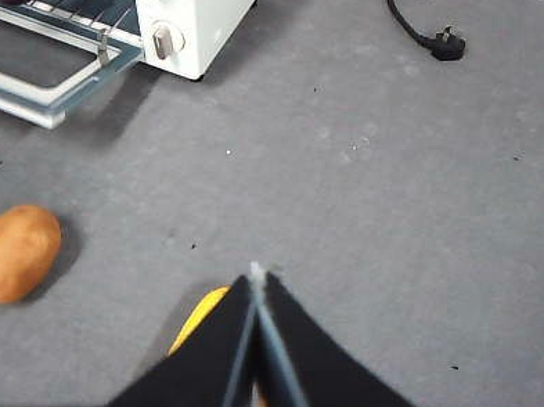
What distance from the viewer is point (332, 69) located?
716 millimetres

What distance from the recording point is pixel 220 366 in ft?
0.302

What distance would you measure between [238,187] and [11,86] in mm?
227

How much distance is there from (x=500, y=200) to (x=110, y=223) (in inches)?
15.08

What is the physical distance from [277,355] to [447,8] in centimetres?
77.8

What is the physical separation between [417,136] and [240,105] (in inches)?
7.63

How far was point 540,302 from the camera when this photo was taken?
571mm

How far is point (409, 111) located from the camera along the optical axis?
0.688 meters

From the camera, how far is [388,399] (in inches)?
3.35

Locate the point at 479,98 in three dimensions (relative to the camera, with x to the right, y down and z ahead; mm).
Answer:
(234, -118, 706)

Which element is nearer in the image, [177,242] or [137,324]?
[137,324]

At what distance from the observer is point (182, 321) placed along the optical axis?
53.8cm

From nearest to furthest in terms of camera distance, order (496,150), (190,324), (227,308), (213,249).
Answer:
(227,308)
(190,324)
(213,249)
(496,150)

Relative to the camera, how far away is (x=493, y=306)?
1.859 ft

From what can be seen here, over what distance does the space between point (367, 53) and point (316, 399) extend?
27.20 inches

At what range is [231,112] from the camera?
670 mm

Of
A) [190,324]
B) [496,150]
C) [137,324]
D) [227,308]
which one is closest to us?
[227,308]

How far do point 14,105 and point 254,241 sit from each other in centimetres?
24.2

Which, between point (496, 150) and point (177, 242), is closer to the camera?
point (177, 242)

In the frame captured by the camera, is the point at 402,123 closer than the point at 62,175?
No

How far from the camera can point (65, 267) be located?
55.5 centimetres

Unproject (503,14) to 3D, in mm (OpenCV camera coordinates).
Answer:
(294, -241, 791)

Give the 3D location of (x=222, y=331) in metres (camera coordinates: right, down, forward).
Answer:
(-0.008, 0.021, 0.103)
